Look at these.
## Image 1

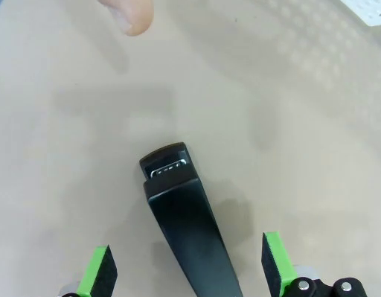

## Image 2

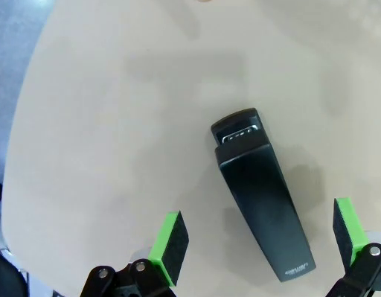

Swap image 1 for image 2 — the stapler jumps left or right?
right
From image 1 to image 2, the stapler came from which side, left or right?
left
